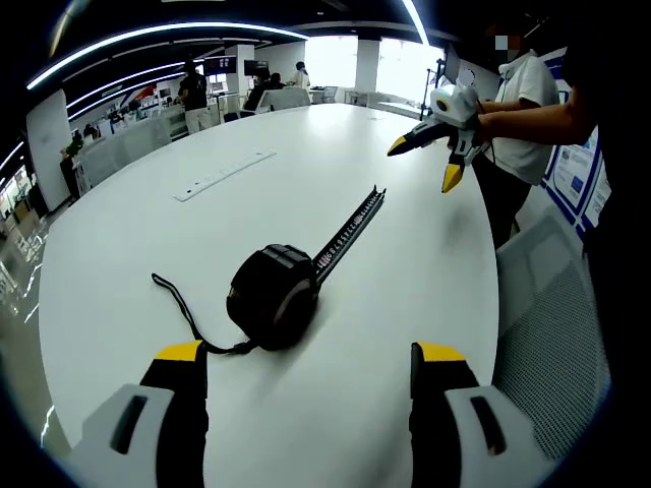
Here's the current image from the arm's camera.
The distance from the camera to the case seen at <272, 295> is 146 mm.
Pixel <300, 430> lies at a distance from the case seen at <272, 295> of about 124 mm.
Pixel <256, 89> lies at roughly 2472 mm from the camera.
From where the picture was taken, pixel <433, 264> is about 277 mm away.
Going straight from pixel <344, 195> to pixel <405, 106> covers 4160 mm.
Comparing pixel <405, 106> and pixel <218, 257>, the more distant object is pixel <405, 106>.
